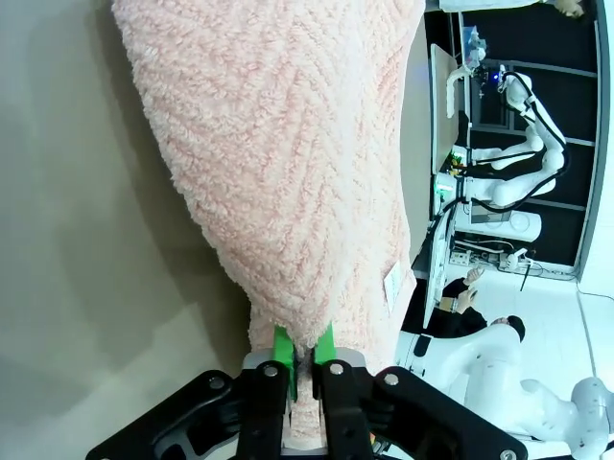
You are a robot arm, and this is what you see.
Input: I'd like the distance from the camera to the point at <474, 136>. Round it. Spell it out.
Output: one hundred fifty inches
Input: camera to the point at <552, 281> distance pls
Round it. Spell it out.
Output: one hundred forty-seven inches
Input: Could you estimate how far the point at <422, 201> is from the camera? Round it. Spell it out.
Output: twenty-six inches
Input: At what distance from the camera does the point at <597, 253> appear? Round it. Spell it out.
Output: one hundred twenty-five inches
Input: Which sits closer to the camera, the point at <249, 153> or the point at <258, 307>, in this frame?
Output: the point at <249, 153>
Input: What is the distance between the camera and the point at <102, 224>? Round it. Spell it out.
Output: four inches
